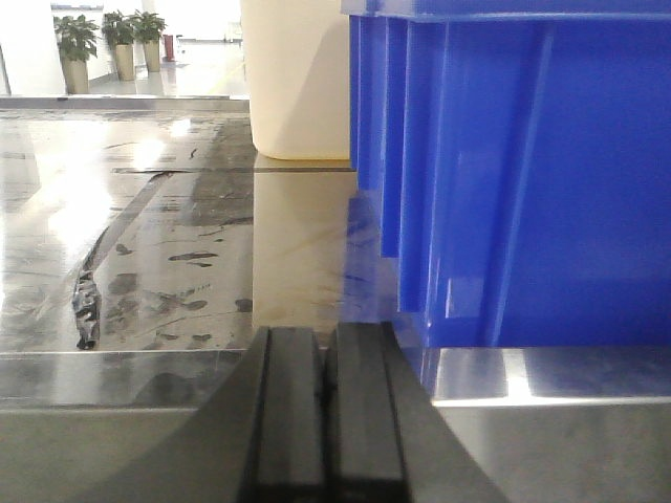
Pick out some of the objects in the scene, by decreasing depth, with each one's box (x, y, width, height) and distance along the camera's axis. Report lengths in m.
beige plastic container: [241, 0, 108, 159], 0.534 m
blue plastic bin: [343, 0, 328, 346], 0.212 m

